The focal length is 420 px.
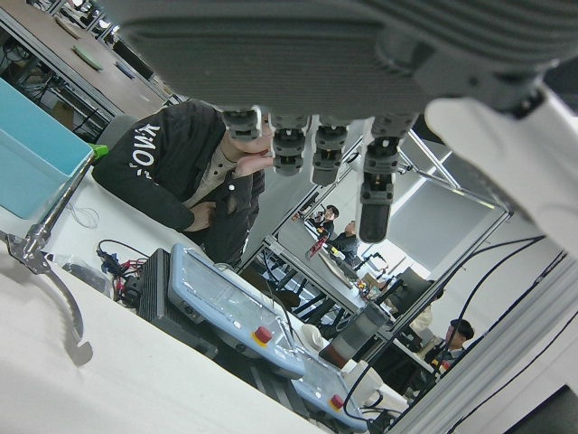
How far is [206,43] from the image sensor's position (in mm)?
80

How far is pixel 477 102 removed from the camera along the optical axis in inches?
3.02

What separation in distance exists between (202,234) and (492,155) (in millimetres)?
1135

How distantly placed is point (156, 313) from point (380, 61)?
1.847ft

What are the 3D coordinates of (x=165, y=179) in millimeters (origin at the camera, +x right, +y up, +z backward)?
(-335, 96, -1123)

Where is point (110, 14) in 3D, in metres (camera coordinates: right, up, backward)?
(-0.033, 0.037, -0.078)

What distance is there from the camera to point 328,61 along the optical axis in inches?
3.20

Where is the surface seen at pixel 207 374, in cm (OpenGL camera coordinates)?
(-9.6, -18.4, -48.3)

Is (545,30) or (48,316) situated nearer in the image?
(545,30)

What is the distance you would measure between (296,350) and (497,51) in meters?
0.759

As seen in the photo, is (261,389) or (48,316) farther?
(261,389)

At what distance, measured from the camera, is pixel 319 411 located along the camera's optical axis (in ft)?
2.551

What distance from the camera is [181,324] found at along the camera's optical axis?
0.599 metres

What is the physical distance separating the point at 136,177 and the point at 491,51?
104.9cm

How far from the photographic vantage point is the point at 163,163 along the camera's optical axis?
111.0cm

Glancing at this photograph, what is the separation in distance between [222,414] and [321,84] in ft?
1.423

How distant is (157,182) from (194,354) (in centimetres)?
71.1

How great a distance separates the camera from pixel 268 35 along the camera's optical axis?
0.077 meters

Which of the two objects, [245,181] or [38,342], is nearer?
[38,342]

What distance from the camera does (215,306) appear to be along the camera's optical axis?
664mm

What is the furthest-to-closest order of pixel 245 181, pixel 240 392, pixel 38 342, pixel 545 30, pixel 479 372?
1. pixel 245 181
2. pixel 479 372
3. pixel 240 392
4. pixel 38 342
5. pixel 545 30

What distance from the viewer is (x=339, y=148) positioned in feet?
0.742

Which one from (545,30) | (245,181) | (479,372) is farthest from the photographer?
(245,181)
